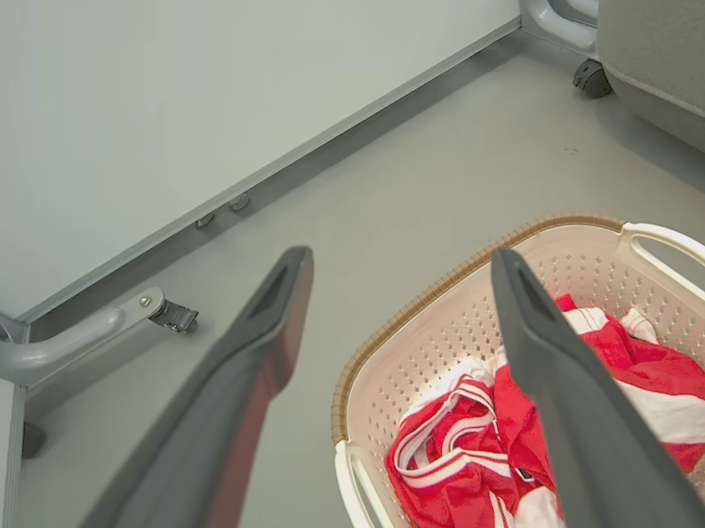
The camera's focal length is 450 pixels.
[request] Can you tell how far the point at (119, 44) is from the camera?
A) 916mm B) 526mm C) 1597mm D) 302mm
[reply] B)
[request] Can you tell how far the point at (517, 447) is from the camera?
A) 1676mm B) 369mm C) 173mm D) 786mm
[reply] B)
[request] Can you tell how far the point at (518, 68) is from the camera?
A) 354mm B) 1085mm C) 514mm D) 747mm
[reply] D)
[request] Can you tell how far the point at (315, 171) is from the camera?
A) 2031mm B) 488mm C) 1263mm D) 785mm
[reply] D)
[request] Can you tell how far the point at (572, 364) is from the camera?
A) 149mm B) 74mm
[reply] B)
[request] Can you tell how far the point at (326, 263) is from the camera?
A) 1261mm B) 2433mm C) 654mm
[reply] C)
